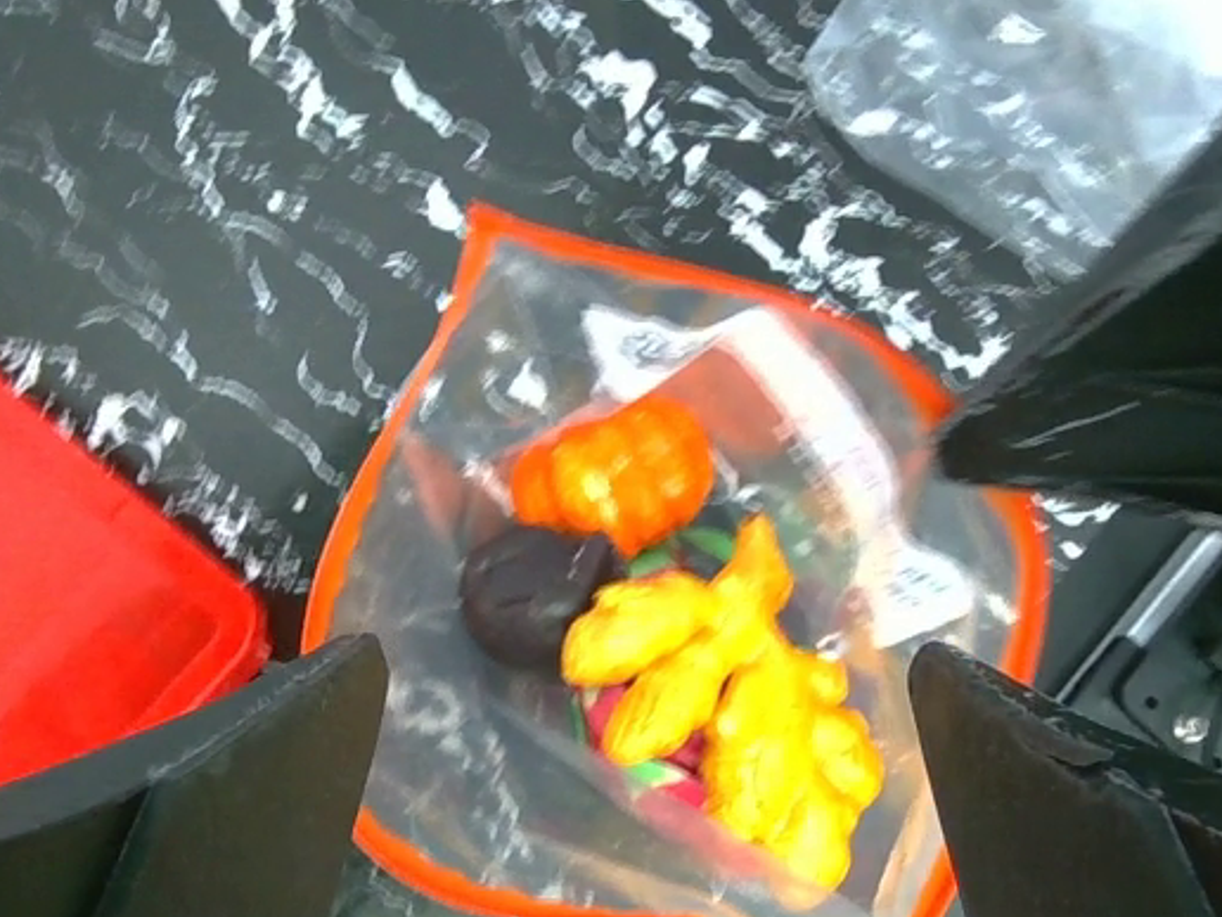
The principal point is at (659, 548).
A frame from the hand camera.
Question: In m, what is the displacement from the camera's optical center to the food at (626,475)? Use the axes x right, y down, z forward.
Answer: -0.012, -0.027, 0.342

